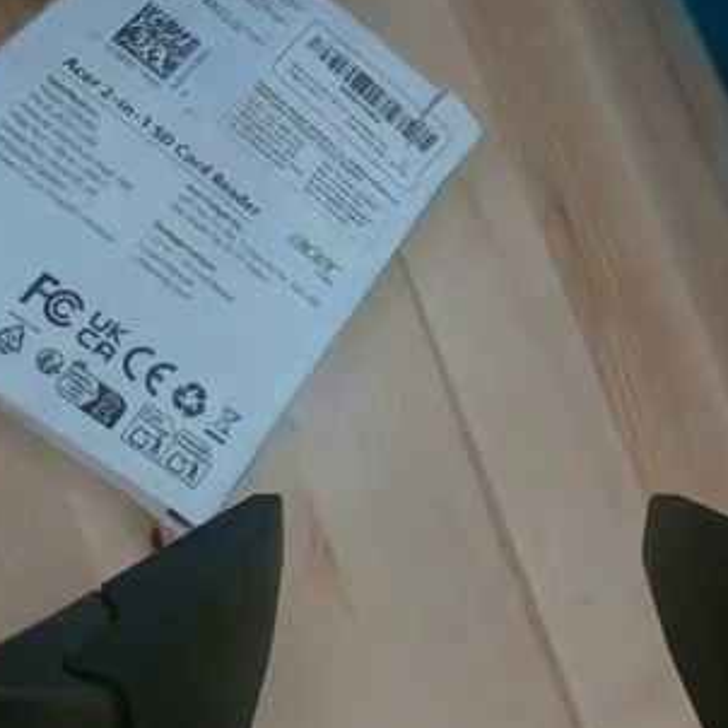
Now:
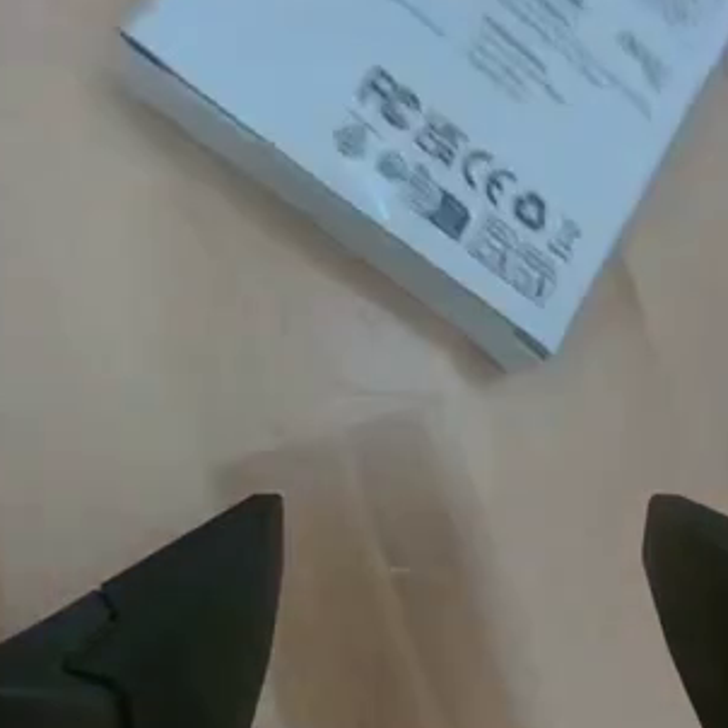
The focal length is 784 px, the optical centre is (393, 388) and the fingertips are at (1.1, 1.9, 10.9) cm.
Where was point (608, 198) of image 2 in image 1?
[270, 385]
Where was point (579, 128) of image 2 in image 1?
[246, 323]
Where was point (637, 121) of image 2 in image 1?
[306, 315]
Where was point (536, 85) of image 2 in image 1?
[204, 284]
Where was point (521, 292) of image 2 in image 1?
[174, 474]
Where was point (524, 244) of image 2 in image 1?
[180, 430]
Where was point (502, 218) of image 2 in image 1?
[160, 407]
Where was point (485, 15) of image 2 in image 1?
[156, 221]
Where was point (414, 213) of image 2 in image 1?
[69, 404]
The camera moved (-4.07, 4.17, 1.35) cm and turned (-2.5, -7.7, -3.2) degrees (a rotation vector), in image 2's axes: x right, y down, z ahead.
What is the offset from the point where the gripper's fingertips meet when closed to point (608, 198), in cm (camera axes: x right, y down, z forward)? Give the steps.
In image 1: (270, 385)
Lens distortion: small
Without the rotation = (270, 385) rotated by (2.5, 7.7, 3.2) degrees = (378, 347)
Disparity in x = 378 - 608 = -230 px
Pixels from centre = 378 - 393 = -15 px
Depth = (focal length · move right - pixels from centre · move ahead) / disparity = (784 · (-4.07) - (-15) · 1.35) / (-230) = (-3190.88 - (-20.25)) / (-230) = -3170.63 / (-230) = 13.8 cm
Right of the camera = (x - centre x) · depth / focal length = (608 - 393) · 13.8 / 784 = 3.8 cm
Down from the camera = (y - centre y) · depth / focal length = (198 - 388) · 13.8 / 784 = -3.3 cm
From the fingertips = (right, down, depth) - fingertips = (3.8, -3.3, 13.8) - (1.1, 1.9, 10.9) = (2.7, -5.2, 2.9) cm
If I closed now, would that point be between the fingertips? no
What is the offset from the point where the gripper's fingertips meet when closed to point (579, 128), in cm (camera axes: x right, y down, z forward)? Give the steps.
In image 1: (246, 323)
Lens distortion: small
Without the rotation = (246, 323) rotated by (2.5, 7.7, 3.2) degrees = (357, 285)
Disparity in x = 357 - 579 = -222 px
Pixels from centre = 357 - 393 = -36 px
Depth = (focal length · move right - pixels from centre · move ahead) / disparity = (784 · (-4.07) - (-36) · 1.35) / (-222) = (-3190.88 - (-48.6)) / (-222) = -3142.28 / (-222) = 14.2 cm
Right of the camera = (x - centre x) · depth / focal length = (579 - 393) · 14.2 / 784 = 3.4 cm
Down from the camera = (y - centre y) · depth / focal length = (128 - 388) · 14.2 / 784 = -4.7 cm
From the fingertips = (right, down, depth) - fingertips = (3.4, -4.7, 14.2) - (1.1, 1.9, 10.9) = (2.3, -6.6, 3.3) cm
If I closed now, would that point be between the fingertips? no
